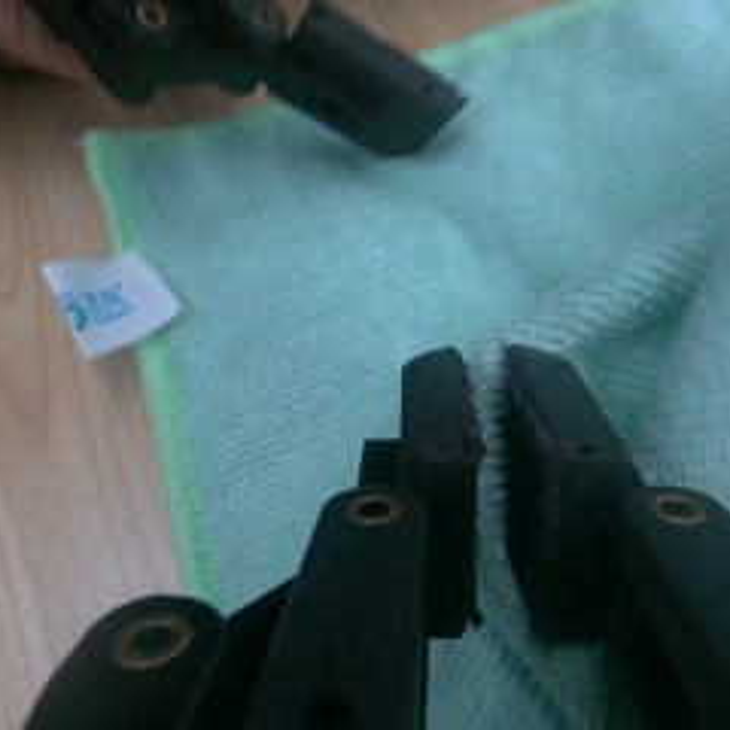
From the image, the width of the white label is estimated at 24 millimeters.
In this image, the depth of the white label is roughly 155 millimeters.
